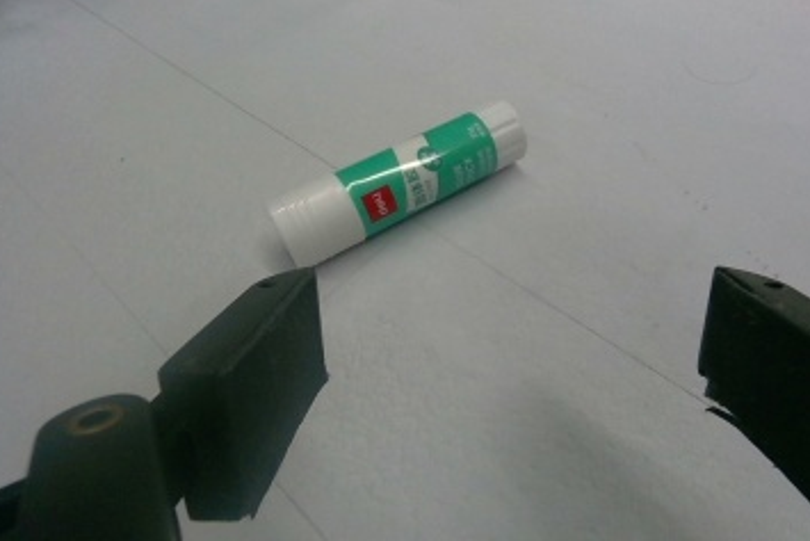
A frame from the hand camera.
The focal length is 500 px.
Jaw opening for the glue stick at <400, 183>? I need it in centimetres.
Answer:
About 2.4 centimetres across.
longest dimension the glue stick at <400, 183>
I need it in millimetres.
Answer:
That's around 94 millimetres.
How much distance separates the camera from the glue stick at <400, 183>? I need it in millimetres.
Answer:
Maybe 172 millimetres.
